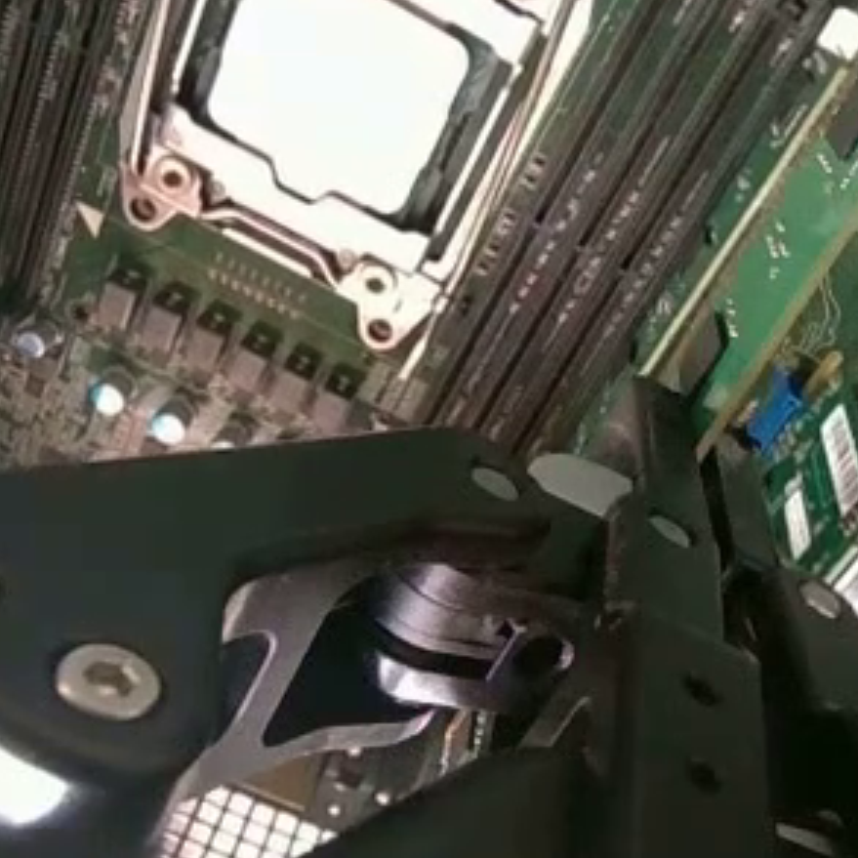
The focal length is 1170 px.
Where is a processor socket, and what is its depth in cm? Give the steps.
Location: (358, 42)
Opposite edges: (149, 24), (528, 138)
Span in the image = √((528 − 149)² + (138 − 24)²) = 396 px
Actual span ≈ 7.6 cm
Distance = focal length × actual span / span in the image = 1170 × 7.6 / 396 = 22.5 cm
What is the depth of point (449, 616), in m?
0.114
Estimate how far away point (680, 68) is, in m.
0.224
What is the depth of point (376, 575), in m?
0.113
